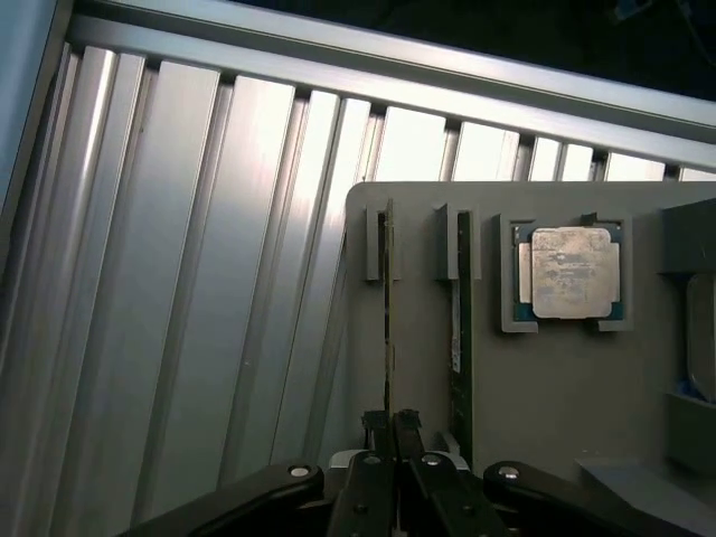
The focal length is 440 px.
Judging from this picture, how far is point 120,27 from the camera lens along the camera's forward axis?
0.743ft

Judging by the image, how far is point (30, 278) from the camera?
223mm

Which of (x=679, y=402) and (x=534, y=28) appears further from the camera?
(x=534, y=28)

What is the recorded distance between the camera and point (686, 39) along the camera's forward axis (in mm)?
1084

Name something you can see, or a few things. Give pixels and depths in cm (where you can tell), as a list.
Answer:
- ram (388, 324)
- grey holder plate (537, 393): 22.0 cm
- square silver processor (574, 271): 20.8 cm

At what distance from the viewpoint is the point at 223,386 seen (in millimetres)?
223

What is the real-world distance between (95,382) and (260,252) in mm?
107

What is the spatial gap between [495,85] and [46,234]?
0.246m

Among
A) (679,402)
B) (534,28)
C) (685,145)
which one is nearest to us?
(679,402)

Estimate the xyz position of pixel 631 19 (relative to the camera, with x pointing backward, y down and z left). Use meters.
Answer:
(-1.072, -0.627, -0.676)

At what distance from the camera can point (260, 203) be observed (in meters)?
0.226

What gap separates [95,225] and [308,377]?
0.134 metres

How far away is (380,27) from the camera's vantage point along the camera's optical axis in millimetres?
1036

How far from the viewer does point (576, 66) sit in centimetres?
105.7

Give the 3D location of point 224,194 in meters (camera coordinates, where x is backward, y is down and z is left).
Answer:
(-0.226, -0.041, 0.068)

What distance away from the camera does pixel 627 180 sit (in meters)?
0.225

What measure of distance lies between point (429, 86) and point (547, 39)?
1.038 metres

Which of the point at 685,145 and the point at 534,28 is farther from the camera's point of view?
the point at 534,28
